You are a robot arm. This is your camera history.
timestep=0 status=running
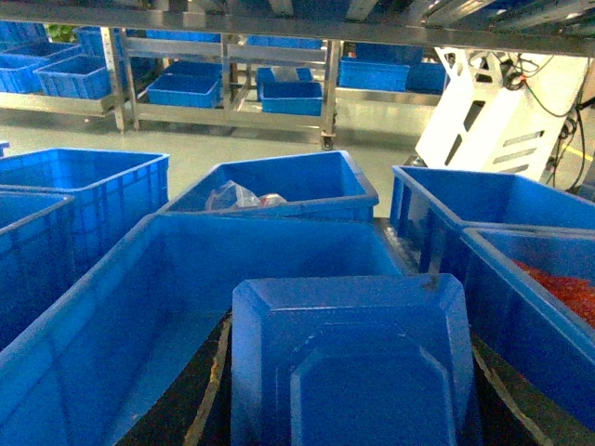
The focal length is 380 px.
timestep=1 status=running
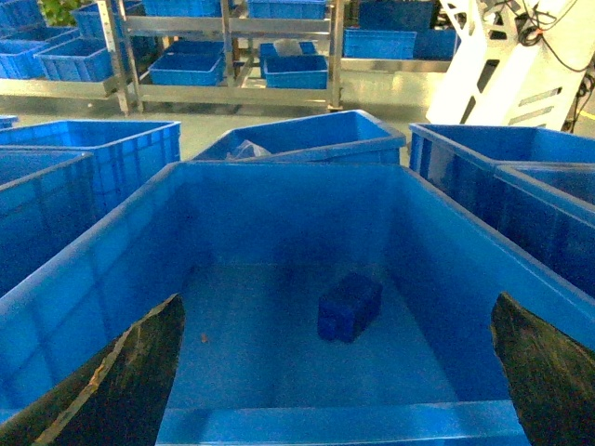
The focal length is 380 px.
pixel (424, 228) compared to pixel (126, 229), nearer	pixel (126, 229)
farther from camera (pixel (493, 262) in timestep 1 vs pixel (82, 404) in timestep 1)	pixel (493, 262) in timestep 1
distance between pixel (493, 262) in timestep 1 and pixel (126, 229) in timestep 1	0.307 m
